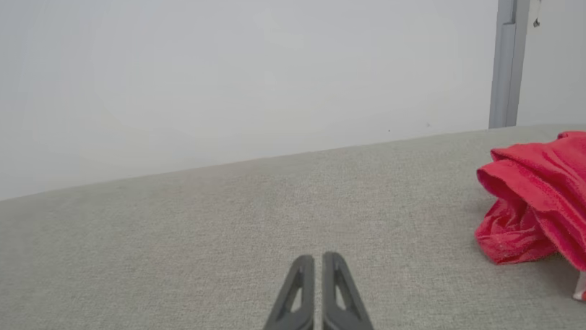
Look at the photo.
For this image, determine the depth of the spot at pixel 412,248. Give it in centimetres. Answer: 25.1 cm
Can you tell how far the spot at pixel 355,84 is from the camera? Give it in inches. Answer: 23.6 in
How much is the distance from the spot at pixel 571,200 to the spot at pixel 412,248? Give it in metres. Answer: 0.102 m
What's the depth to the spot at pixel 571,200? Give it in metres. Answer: 0.207 m
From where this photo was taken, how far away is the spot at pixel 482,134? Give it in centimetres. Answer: 42.7 cm
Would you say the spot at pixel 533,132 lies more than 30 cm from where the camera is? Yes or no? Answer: yes
